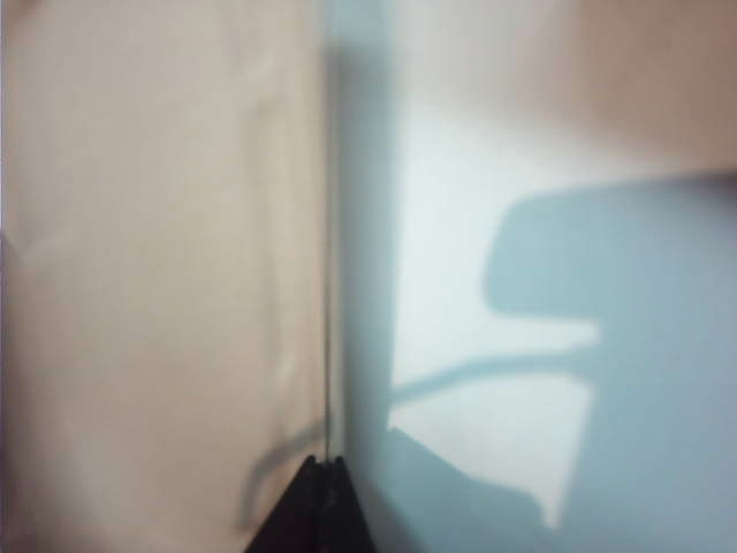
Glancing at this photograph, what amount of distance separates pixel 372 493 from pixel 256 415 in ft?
0.133

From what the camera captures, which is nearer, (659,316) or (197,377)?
(659,316)

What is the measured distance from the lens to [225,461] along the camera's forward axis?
14.5 cm

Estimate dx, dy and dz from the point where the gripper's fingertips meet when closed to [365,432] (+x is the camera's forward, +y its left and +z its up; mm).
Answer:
(28, -7, 0)

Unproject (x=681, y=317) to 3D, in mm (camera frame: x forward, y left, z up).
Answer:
(90, -52, -7)

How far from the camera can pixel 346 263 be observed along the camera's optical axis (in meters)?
0.133

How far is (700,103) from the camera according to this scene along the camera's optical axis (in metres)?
0.092

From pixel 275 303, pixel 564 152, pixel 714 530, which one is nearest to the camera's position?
pixel 714 530

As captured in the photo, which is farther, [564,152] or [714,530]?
[564,152]

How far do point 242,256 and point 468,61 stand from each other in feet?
0.266

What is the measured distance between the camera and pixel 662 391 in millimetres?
90

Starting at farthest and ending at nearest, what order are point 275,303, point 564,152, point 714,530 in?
point 275,303
point 564,152
point 714,530

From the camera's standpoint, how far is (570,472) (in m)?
0.098

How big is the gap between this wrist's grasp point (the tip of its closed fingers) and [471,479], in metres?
0.032

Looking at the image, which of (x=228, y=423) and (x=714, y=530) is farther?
(x=228, y=423)

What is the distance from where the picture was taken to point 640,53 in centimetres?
9.9

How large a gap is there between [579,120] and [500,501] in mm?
78

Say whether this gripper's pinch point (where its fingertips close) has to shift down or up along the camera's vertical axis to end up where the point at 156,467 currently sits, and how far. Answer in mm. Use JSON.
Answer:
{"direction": "down", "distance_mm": 19}

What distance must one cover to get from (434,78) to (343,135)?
0.029 meters

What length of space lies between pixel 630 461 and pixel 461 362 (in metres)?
0.037

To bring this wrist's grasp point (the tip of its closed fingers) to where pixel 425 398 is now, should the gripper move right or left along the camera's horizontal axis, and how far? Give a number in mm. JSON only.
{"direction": "right", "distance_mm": 20}

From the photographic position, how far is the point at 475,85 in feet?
0.384

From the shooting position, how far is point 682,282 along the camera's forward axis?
9.0 centimetres

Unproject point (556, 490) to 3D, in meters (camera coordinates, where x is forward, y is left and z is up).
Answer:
(0.099, -0.034, -0.040)

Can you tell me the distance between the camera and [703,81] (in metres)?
0.092

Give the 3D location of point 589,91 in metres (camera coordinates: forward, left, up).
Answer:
(0.104, -0.042, 0.036)

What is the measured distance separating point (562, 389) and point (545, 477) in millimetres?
17
